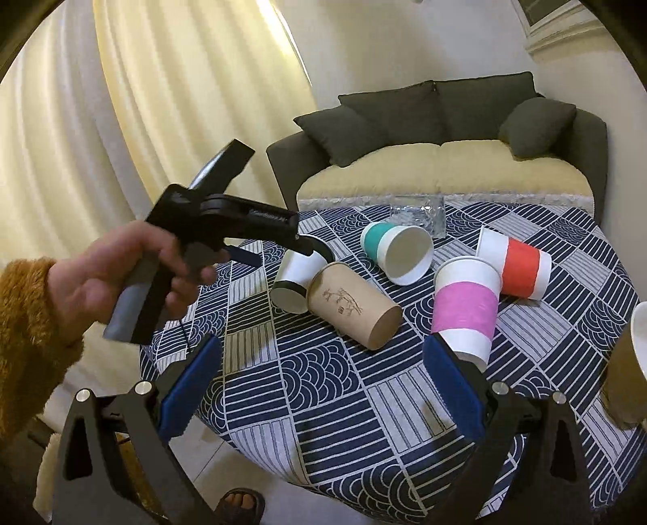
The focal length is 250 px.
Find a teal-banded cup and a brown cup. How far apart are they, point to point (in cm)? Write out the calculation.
Teal-banded cup: pixel (403, 250), depth ≈ 28.2 cm
Brown cup: pixel (344, 299), depth ≈ 23.6 cm
Difference across the image ≈ 9.0 cm
Depth difference = 28.2 − 23.6 = 4.6 cm
Total distance = √(difference across the image² + depth difference²) = √(9.0² + 4.6²) = 10.1 cm
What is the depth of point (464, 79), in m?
0.777
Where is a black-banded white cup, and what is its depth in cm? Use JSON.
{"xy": [297, 270], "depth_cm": 30.7}
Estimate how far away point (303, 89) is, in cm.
136.3
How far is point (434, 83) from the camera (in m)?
0.884
